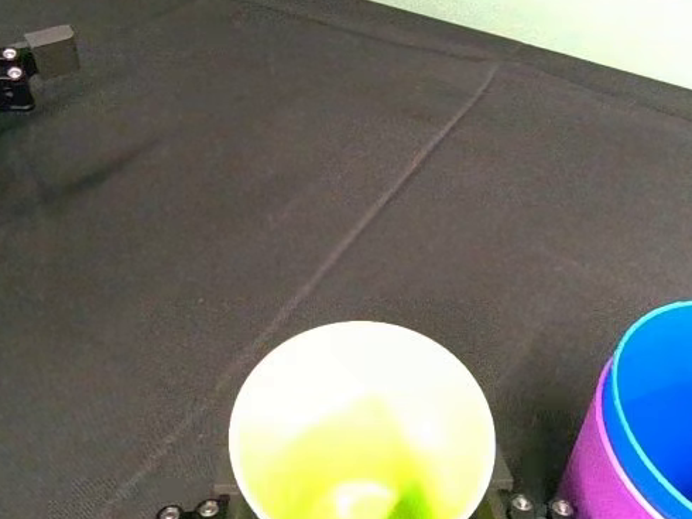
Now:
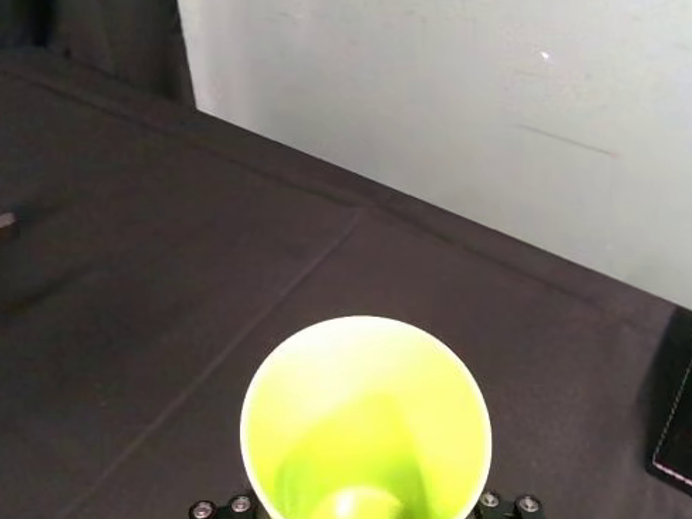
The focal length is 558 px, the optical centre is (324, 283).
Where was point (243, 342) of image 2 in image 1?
[375, 220]
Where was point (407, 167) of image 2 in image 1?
hidden
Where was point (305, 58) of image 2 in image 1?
out of view
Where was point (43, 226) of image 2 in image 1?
[92, 99]
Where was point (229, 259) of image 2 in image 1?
[335, 126]
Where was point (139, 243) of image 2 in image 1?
[216, 113]
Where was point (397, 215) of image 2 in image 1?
[540, 70]
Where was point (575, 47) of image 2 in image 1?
out of view
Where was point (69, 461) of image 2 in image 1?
[168, 372]
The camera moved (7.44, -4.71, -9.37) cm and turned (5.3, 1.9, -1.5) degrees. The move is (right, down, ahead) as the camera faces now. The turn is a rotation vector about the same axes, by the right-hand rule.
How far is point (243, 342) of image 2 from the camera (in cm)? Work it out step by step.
In image 1: (375, 220)
Lens distortion: small
With the camera's turn undone = (375, 220) rotated by (-5.3, -1.9, 1.5) degrees = (357, 273)
Disparity in x = 357 − 243 = 114 px
Pixels from centre = 357 − 324 = 33 px
Depth = (focal length × move right − pixels from centre × move ahead) ÷ disparity = (558 × 7.44 − 33 × (-9.37)) ÷ 114 = (4151.52 − (-309.21)) ÷ 114 = 4460.73 ÷ 114 = 39.1 cm
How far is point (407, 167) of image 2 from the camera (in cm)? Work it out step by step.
In image 1: hidden, so can't triangulate
Estimated depth ≈ 83.8 cm
